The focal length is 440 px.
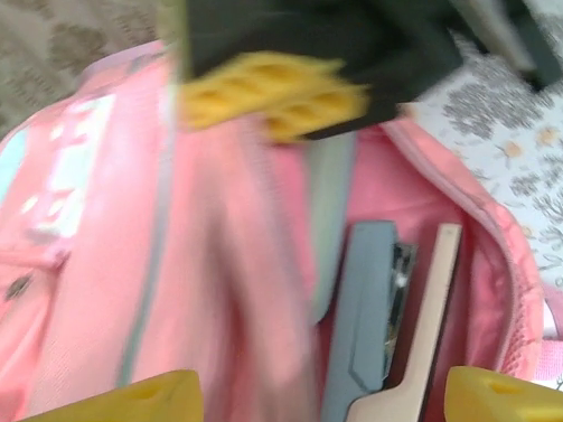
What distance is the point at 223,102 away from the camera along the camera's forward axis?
0.121 m

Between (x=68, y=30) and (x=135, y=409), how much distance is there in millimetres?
529

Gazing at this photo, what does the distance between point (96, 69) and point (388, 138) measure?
1.275 feet

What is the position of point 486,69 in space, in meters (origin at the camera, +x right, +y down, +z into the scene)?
(0.180, -0.124, 0.374)

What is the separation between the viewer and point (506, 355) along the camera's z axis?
0.706ft

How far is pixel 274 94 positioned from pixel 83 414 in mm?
80

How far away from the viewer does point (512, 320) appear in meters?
0.219

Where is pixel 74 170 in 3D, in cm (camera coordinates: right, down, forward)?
(-14.3, -2.7, 31.3)

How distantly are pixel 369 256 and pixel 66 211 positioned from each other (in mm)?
202

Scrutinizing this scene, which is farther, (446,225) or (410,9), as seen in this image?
(446,225)

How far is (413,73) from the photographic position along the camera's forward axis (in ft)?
0.325

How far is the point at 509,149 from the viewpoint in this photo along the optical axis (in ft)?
1.088

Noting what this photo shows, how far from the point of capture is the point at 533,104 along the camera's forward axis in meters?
0.344

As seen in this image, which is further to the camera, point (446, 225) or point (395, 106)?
point (446, 225)

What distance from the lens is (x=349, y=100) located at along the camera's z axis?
4.43 inches

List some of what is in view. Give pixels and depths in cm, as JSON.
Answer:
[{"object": "grey stapler", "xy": [362, 318], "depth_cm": 24.4}]

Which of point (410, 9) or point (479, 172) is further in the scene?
point (479, 172)

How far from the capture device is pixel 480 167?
1.088 ft
